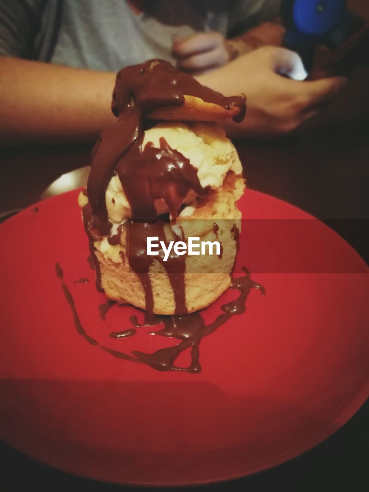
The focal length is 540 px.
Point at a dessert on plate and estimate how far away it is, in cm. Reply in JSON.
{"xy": [163, 191], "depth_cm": 24.0}
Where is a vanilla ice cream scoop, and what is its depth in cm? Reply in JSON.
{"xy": [193, 148], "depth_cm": 24.9}
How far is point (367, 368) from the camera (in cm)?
23.8
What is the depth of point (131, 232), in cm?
25.5
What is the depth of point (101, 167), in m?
0.250
